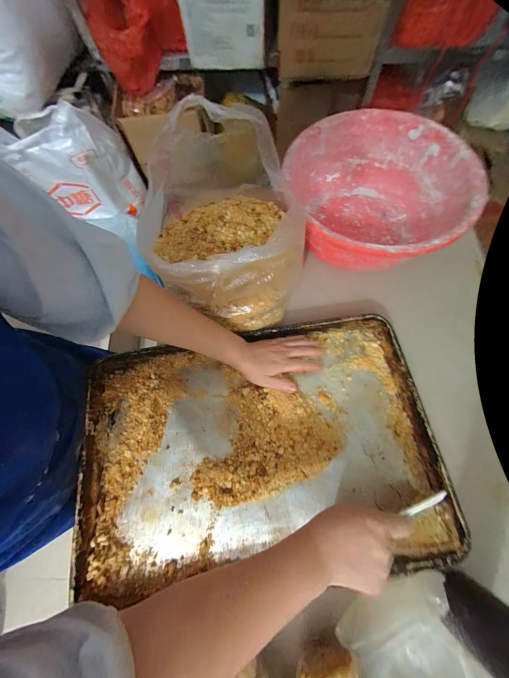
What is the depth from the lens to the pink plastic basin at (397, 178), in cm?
53.3
